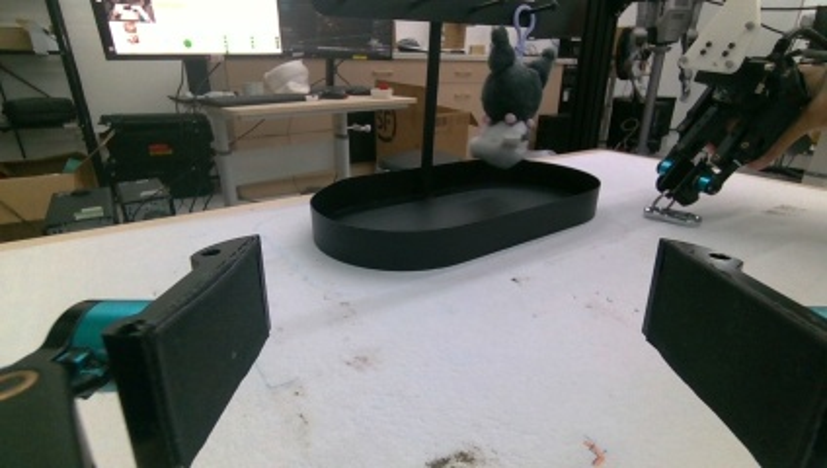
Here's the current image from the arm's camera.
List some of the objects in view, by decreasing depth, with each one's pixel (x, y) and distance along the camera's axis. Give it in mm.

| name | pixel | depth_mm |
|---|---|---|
| cardboard box | [398, 131] | 2436 |
| black plastic crate | [172, 149] | 2187 |
| cardboard box | [28, 188] | 1806 |
| white desk | [235, 168] | 1794 |
| computer monitor | [305, 32] | 1778 |
| computer monitor | [127, 28] | 1338 |
| gray plush toy | [511, 92] | 420 |
| white desk | [527, 353] | 217 |

